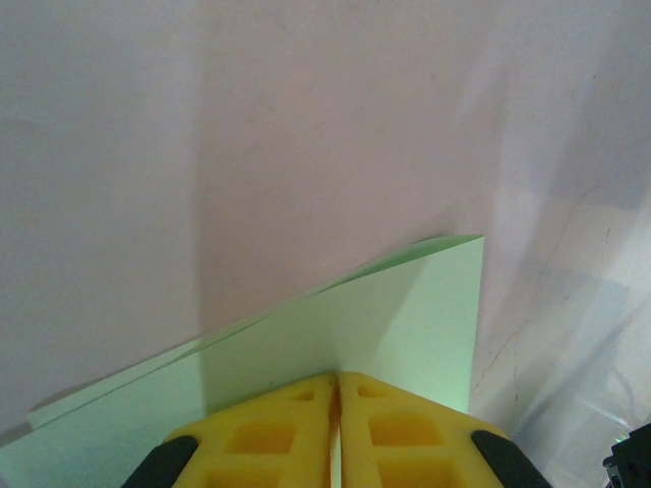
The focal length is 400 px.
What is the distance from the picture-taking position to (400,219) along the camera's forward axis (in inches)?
3.55

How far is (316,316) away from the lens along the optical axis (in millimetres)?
83

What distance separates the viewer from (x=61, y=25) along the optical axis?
0.047 metres

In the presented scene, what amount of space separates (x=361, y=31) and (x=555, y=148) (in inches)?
3.31

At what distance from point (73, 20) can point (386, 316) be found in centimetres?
7.9

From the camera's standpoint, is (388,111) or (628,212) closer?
(388,111)

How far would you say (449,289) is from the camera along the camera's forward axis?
0.351 feet

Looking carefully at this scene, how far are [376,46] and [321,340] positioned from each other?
0.195 ft

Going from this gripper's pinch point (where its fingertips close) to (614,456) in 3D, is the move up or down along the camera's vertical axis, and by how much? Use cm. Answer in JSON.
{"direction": "down", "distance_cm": 5.4}

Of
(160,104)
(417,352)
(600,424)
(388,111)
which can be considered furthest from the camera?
(600,424)

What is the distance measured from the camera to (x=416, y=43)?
7.9cm

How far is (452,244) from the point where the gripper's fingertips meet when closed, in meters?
0.047

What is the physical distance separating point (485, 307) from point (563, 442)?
15.0 cm

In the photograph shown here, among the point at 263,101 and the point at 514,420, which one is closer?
the point at 263,101

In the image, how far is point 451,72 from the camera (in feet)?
0.285

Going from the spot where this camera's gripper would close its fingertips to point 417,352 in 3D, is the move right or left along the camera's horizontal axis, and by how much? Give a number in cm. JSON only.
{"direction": "right", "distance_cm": 2.3}

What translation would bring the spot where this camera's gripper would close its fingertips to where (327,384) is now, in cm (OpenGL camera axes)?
(-0.1, 0.6, 1.1)

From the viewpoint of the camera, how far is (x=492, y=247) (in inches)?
4.60

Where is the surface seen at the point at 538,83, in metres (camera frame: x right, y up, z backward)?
(0.058, 0.043, -0.108)

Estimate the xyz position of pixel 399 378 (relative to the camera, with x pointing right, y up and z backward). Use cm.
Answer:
(1.9, -3.6, -10.6)

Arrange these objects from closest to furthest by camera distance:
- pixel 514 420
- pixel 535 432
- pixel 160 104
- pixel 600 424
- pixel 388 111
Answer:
pixel 160 104, pixel 388 111, pixel 514 420, pixel 535 432, pixel 600 424

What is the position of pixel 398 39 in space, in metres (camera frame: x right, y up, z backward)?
(0.014, 0.039, -0.076)

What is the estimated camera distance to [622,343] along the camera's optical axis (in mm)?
231

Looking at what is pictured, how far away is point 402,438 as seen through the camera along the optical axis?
7.2 cm

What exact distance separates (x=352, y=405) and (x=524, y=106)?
3.51 inches

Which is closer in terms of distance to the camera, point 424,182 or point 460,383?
point 424,182

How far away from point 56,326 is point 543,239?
138 millimetres
